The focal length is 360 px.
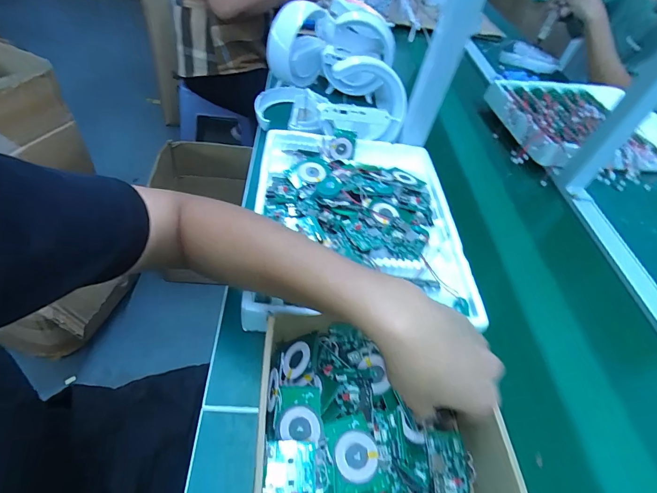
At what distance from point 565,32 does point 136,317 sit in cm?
203.9

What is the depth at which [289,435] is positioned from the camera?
322mm

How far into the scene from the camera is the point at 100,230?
0.271 meters

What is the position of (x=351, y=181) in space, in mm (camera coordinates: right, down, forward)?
(34, -97, 524)

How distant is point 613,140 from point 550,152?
0.096 m

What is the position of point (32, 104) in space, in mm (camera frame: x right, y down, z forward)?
(-904, -434, 1033)

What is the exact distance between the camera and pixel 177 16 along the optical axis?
3.841ft

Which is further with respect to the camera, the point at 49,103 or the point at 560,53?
the point at 560,53

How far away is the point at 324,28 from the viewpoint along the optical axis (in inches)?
29.70

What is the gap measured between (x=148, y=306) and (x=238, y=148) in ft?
1.978

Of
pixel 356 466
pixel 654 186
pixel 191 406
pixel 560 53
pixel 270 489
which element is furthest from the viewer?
pixel 560 53

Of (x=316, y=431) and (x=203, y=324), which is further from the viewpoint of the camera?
(x=203, y=324)

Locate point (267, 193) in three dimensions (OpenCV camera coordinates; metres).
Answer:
(-0.086, -0.075, 0.490)

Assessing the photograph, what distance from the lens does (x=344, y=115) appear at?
0.598 metres

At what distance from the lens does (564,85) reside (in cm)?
93.2

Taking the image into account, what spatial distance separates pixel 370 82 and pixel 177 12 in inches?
32.93

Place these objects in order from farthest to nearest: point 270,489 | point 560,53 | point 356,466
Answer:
point 560,53 > point 356,466 > point 270,489

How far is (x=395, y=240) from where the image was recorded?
0.470m

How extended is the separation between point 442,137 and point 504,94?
0.161 metres

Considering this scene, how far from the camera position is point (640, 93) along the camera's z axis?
0.578 meters

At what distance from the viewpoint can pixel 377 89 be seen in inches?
30.30

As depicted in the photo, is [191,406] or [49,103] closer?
[191,406]

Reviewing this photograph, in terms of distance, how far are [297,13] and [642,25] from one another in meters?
1.202
